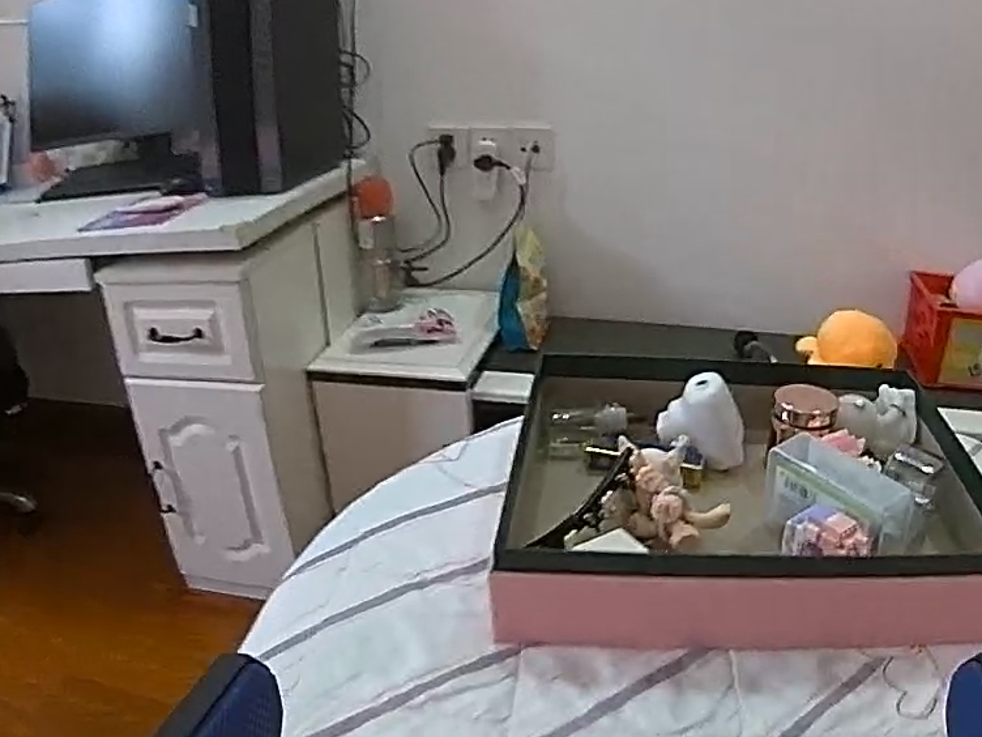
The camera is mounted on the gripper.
Drawing a vertical divider line midway between the beige jointed doll and the small pink cube-like block seen at [820, 536], which side of it is the small pink cube-like block seen at [820, 536] on, right or left?
=> right
Which side edge of the frame is the beige jointed doll farthest from: left or right?
=> left
Scanning sideways across the image, starting from which edge, left or right, would the white figurine turn up sooner?
=> right
